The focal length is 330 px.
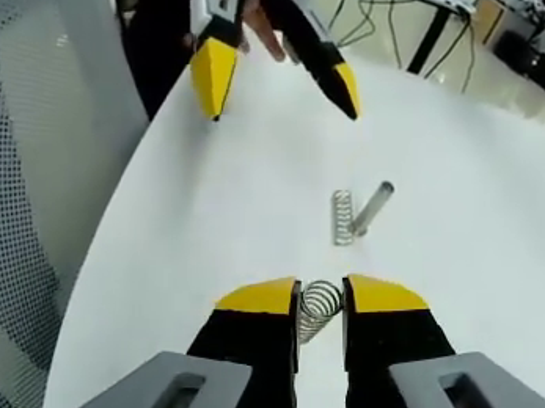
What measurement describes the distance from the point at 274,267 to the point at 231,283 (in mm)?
34

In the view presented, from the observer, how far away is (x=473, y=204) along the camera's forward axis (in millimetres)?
337

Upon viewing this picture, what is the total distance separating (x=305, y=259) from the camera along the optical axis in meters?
0.250

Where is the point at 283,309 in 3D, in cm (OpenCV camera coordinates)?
(0.3, 3.1, 9.3)

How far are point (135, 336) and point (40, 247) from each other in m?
0.090

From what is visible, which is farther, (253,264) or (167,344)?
(253,264)

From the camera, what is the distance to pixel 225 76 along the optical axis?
17.5 centimetres

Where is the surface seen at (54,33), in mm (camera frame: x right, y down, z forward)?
(-160, -108, 176)

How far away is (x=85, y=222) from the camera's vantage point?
0.234 meters

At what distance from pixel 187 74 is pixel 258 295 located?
1.094 ft

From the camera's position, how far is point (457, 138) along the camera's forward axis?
1.376 feet

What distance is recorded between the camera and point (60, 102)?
199 millimetres

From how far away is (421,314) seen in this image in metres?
0.082

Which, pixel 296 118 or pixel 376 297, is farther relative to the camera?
pixel 296 118

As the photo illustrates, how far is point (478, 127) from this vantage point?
0.464 m

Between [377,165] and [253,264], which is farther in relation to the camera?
[377,165]

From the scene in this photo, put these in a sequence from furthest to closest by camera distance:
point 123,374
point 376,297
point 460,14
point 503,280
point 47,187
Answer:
point 460,14
point 503,280
point 47,187
point 123,374
point 376,297

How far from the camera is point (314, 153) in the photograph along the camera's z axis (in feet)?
1.083

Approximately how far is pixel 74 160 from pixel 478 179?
17.30 inches

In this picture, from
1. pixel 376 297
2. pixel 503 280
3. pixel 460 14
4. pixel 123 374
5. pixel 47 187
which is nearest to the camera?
pixel 376 297

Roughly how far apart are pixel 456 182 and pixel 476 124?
19.5 cm

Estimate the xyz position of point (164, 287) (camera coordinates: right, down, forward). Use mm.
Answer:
(-72, 58, 211)

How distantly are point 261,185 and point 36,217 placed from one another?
18.5cm
